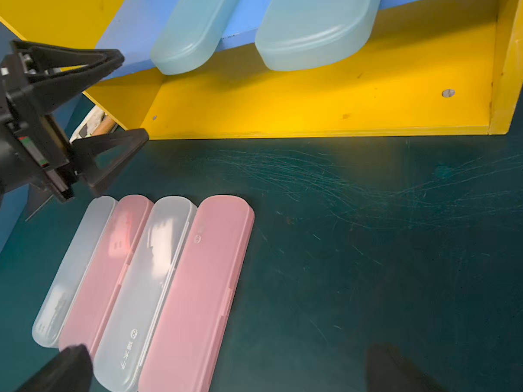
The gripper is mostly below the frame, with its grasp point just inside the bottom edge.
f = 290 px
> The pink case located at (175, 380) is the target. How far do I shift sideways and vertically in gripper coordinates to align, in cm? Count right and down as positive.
-4.5, 18.5
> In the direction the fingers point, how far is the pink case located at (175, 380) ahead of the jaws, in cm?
11.5
